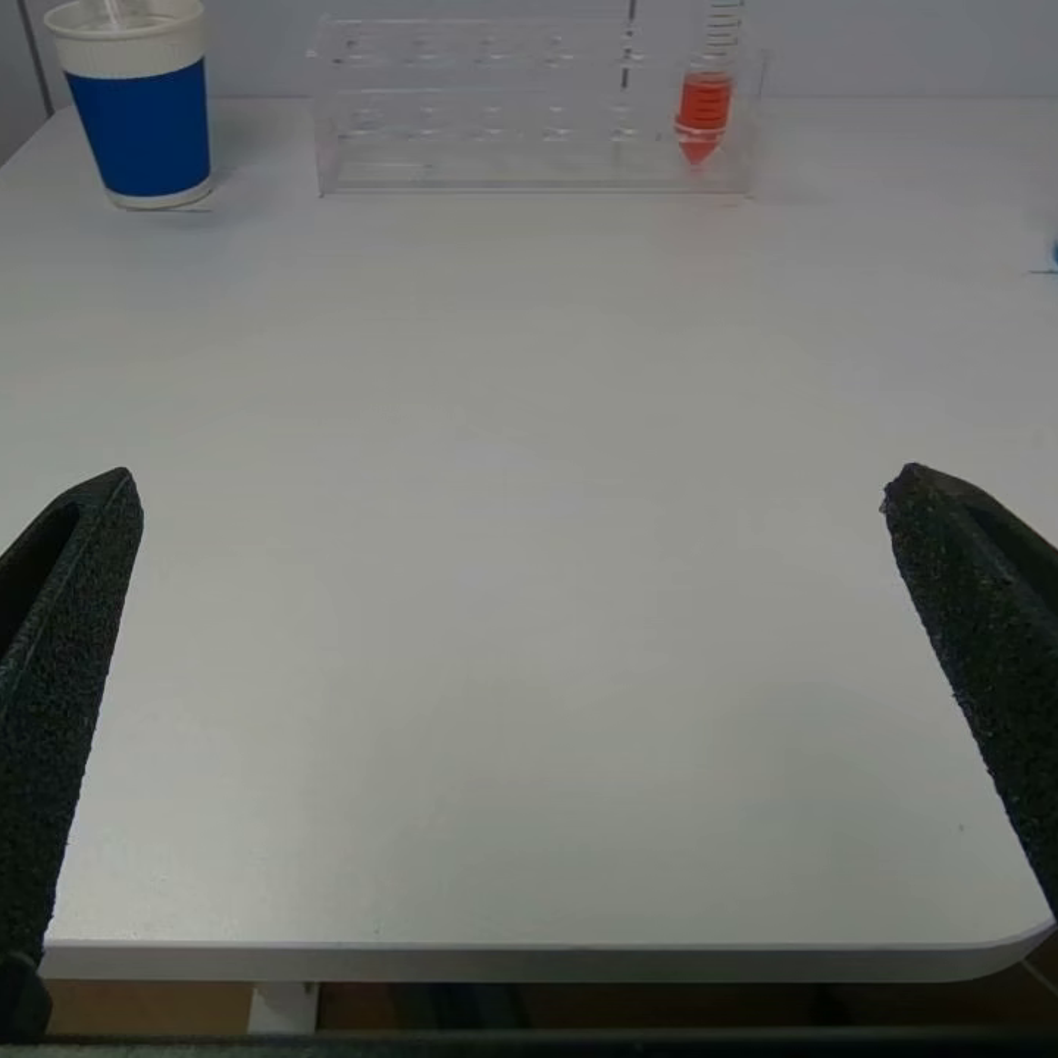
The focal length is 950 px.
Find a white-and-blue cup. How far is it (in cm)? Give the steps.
Pixel: (132, 56)
Edge pixels: (76, 106), (205, 100)
Size in the image = sqrt((205 - 76)^2 + (106 - 100)^2) = 129 px
Actual size ≈ 6.5 cm
Distance = focal length * actual size / size in the image = 950 * 6.5 / 129 = 47.9 cm
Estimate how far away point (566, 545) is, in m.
0.306
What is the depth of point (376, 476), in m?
0.334
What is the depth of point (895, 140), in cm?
59.2
